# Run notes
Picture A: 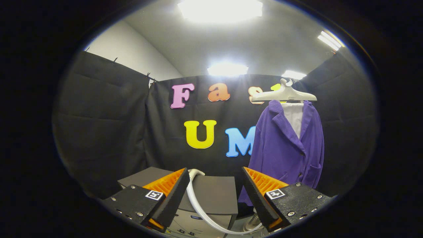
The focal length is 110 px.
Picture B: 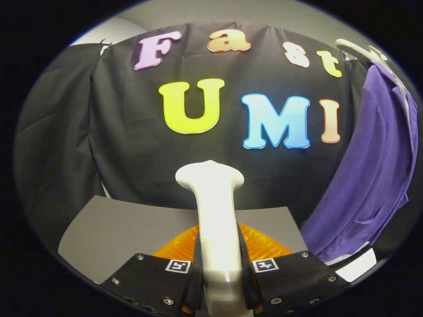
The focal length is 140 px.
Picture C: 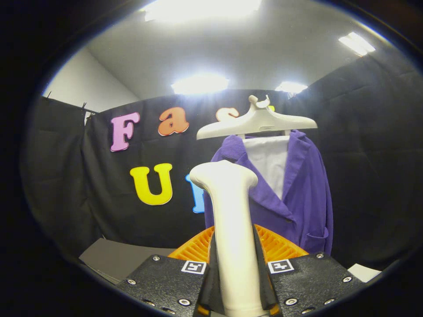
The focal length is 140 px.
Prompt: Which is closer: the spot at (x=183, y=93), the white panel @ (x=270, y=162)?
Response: white panel @ (x=270, y=162)

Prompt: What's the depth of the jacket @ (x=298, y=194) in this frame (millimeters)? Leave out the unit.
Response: 322

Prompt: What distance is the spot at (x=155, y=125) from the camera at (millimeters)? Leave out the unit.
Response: 990

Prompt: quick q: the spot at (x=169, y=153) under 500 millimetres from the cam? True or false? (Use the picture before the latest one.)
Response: false

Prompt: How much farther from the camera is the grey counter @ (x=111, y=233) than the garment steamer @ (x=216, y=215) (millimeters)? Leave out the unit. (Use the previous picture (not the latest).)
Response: 92

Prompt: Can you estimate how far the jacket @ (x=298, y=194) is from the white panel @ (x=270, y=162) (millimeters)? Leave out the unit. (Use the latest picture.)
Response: 125

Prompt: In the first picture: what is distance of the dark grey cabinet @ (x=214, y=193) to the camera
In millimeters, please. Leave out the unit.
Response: 342

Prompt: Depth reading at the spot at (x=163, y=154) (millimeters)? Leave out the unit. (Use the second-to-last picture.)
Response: 717

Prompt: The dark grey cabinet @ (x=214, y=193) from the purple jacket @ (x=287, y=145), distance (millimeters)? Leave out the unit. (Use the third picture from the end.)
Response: 373

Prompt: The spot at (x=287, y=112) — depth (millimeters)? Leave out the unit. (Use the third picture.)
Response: 1127

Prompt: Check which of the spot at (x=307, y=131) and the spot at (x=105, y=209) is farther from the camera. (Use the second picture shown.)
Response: spot at (x=307, y=131)

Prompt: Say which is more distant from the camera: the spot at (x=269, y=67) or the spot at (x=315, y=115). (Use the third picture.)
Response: spot at (x=269, y=67)

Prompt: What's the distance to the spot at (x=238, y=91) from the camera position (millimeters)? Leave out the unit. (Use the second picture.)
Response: 638

